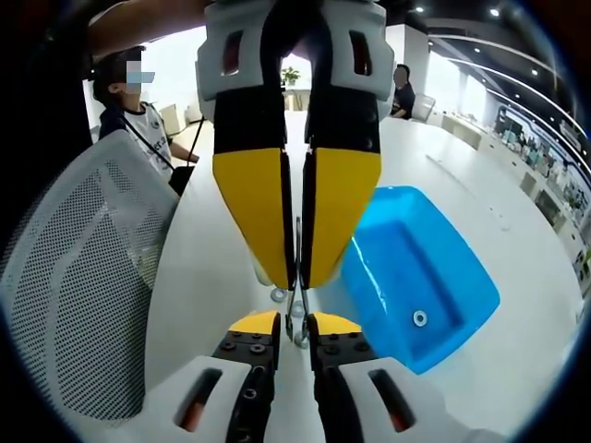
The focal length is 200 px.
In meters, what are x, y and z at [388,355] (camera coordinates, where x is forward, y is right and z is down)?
(0.099, 0.061, 0.087)

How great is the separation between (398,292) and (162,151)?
913mm

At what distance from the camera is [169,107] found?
270.4 centimetres

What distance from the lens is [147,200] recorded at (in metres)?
0.215

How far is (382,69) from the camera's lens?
0.159 feet

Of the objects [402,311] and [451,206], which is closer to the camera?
[402,311]

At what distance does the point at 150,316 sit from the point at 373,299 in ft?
0.658

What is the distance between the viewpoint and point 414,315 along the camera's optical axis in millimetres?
140

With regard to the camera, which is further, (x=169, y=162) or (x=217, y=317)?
(x=169, y=162)

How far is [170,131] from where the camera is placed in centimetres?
308.8

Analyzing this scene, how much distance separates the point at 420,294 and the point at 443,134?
0.963 m

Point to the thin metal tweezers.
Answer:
(295,299)

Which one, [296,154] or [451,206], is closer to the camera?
[451,206]

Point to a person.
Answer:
(139, 121)

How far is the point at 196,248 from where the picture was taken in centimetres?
20.1

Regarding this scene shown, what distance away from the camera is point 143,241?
0.646 feet

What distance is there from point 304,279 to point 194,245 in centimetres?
18.4

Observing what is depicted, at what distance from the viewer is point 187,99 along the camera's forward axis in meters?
3.136

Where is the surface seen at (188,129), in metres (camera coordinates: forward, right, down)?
(3.378, -2.339, -2.071)
